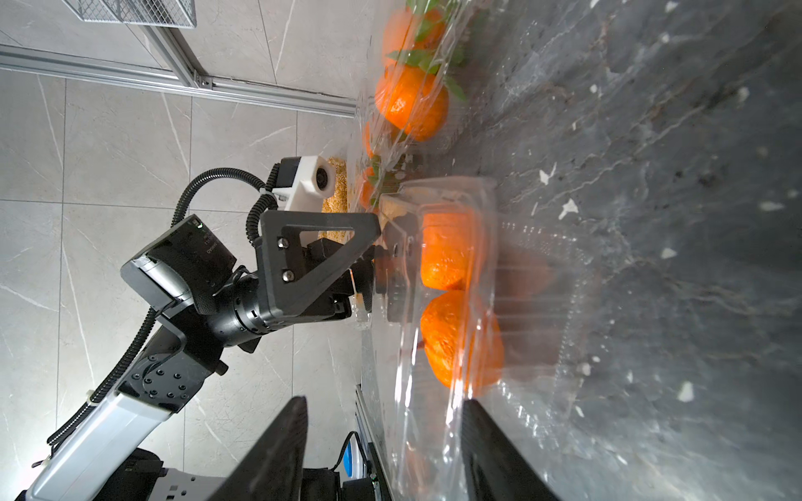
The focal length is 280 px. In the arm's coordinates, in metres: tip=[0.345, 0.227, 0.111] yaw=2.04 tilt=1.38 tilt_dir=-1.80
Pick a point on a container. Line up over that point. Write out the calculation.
Container: at (516, 368)
Spot straight below the gripper: (615, 394)
Error right in the image ≈ -0.061 m
Error up in the image ≈ 0.002 m
Image right, in the arm's axes = (cos(yaw), sin(yaw)) = (cos(2.04), sin(2.04)) = (-0.452, 0.892)
Image up, in the arm's axes = (-sin(yaw), cos(yaw)) = (-0.892, -0.452)
Move = error right × image right + error up × image up = -0.061 × (-0.452, 0.892) + 0.002 × (-0.892, -0.452) = (0.026, -0.055) m
Target = tip + move = (0.345, 0.227) + (0.026, -0.055) = (0.371, 0.172) m
Length of the move = √(0.026² + (-0.055)²) = 0.061 m
Lined up before moving (within 0.02 m)? 0.061 ≥ 0.02, so no
